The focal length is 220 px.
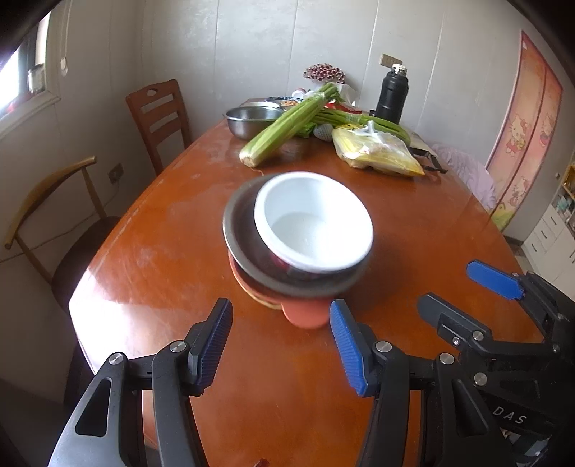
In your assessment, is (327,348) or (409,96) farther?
(409,96)

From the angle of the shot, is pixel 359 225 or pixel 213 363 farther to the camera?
pixel 359 225

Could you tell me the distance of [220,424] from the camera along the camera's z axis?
137 millimetres

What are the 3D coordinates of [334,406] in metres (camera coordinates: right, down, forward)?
(0.045, 0.142, 0.156)

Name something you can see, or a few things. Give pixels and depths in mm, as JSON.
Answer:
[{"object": "steel bowl", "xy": [252, 120], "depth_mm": 445}, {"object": "grey metal plate", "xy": [237, 237], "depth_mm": 187}, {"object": "black flask", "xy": [392, 95], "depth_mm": 587}, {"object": "yellow plastic bag", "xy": [374, 153], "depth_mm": 412}, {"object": "wooden chair", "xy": [158, 119], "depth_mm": 829}, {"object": "reddish-brown table", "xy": [151, 273], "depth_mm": 230}]

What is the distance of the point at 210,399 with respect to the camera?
5.96 inches

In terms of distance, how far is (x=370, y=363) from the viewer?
6.9 cm

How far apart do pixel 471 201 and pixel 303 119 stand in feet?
1.726

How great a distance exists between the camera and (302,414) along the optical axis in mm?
151

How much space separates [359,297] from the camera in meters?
0.237

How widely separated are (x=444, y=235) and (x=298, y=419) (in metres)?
0.382

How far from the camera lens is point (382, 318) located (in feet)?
0.722

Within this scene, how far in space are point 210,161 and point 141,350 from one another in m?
0.378

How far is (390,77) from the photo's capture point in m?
0.546

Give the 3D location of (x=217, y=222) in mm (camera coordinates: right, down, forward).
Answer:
(-92, -34, 299)

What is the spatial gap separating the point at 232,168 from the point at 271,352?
0.341 metres

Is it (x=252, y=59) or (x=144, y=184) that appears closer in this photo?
(x=252, y=59)

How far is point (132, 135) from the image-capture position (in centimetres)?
94.4
